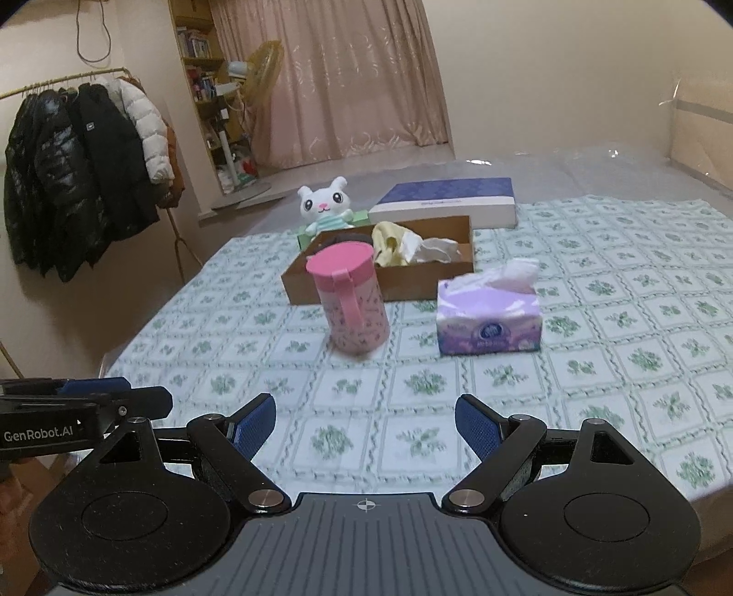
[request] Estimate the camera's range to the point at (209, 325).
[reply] approximately 64.7 centimeters
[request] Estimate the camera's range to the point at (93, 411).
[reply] approximately 11.8 centimeters
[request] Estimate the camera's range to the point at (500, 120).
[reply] approximately 129.7 centimeters
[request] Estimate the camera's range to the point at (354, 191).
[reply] approximately 126.7 centimeters
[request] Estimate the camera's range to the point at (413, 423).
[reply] approximately 36.7 centimeters
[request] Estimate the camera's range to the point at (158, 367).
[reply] approximately 55.8 centimeters
